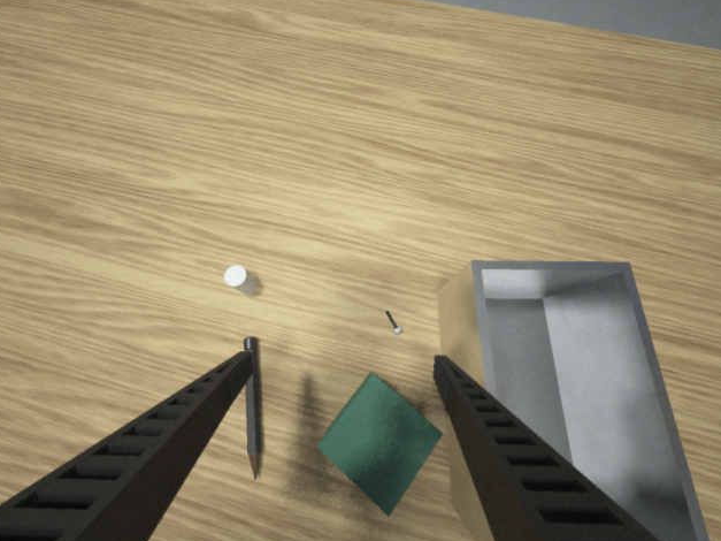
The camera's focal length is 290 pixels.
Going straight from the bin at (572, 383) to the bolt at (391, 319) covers 12.8 centimetres.
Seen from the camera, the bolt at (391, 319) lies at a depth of 22.3 centimetres.
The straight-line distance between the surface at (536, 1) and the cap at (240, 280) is 176.8 centimetres.
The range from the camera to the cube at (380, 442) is 15.8 centimetres.
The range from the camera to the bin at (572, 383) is 19.6 centimetres.
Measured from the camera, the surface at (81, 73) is 30.7 centimetres away.
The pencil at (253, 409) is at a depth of 20.0 centimetres.
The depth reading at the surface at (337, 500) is 19.1 centimetres.
